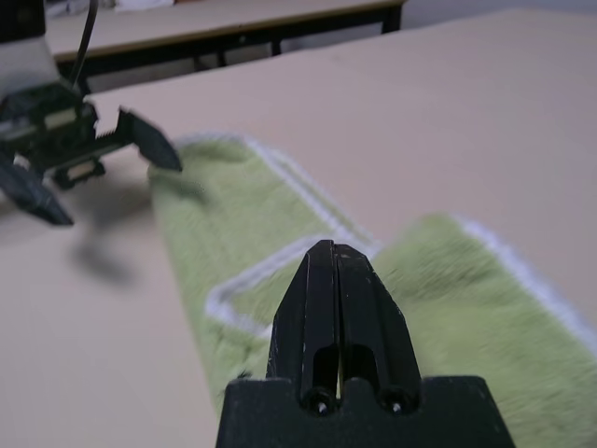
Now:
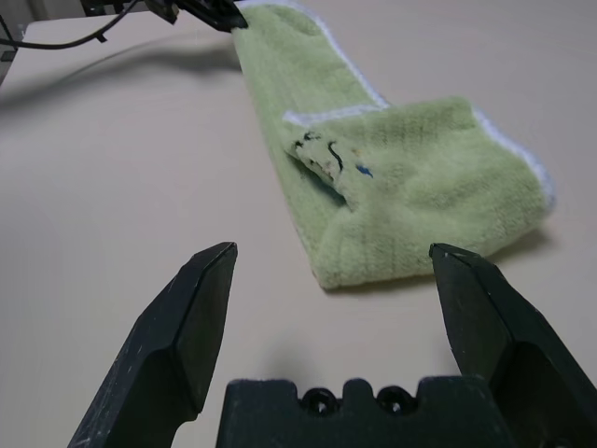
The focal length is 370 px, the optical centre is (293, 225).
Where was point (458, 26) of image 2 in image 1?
[409, 85]
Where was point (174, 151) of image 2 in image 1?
[78, 315]
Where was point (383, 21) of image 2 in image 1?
[331, 88]
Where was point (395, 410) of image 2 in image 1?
on the gripper
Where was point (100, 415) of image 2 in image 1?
on the gripper
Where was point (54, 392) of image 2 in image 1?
out of view
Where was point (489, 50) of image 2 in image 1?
[445, 113]
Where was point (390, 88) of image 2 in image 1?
[342, 178]
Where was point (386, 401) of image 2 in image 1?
on the gripper
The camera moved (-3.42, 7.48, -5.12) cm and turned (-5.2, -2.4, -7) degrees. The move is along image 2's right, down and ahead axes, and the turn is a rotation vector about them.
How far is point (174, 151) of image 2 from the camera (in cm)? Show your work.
Match in image 1: (78, 315)
Lens distortion: small
With the camera's turn undone = (78, 315) rotated by (5.2, 2.4, 7) degrees = (94, 254)
Disparity in y = 254 - 151 = 103 px
Pixels from centre = 254 - 225 = 29 px
Depth = (focal length * move down - pixels from centre * move ahead) / disparity = (370 * 7.48 - 29 * (-5.12)) / 103 = (2767.6 - (-148.48)) / 103 = 2916.08 / 103 = 28.3 cm
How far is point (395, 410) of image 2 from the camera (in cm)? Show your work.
Match in image 1: it moves with the camera, so can't triangulate
Estimated depth ~ 6.3 cm
